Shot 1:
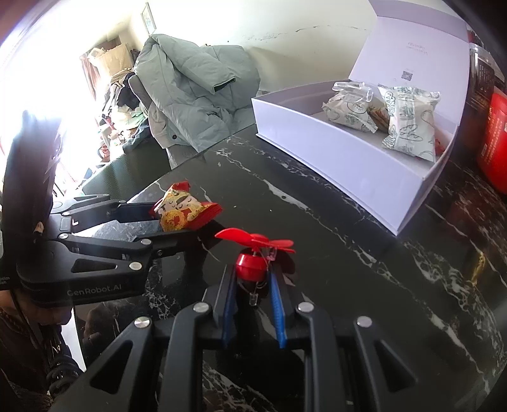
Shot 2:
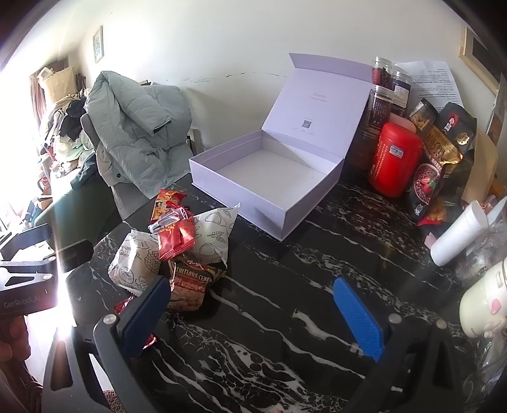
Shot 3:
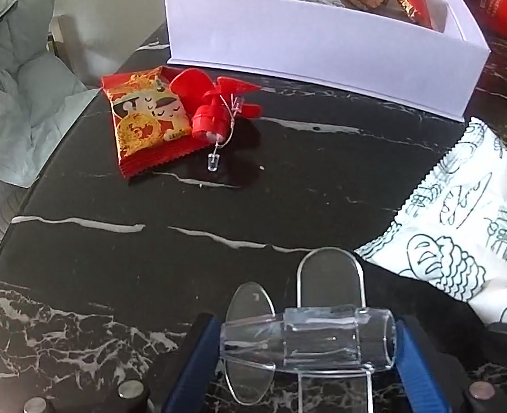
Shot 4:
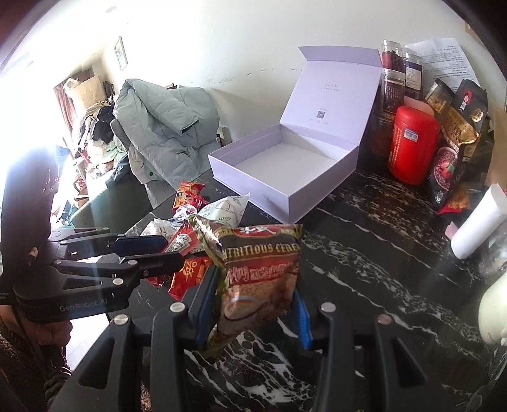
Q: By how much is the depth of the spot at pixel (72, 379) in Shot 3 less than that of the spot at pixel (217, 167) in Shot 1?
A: 0.118 meters
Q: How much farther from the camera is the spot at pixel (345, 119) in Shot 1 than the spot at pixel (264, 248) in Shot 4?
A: 0.124 meters
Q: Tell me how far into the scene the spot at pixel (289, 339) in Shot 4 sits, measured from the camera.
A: 0.180 meters
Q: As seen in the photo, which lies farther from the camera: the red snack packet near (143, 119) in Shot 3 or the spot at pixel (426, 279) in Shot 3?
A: the red snack packet near (143, 119) in Shot 3
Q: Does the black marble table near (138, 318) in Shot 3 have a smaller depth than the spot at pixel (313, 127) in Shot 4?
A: yes
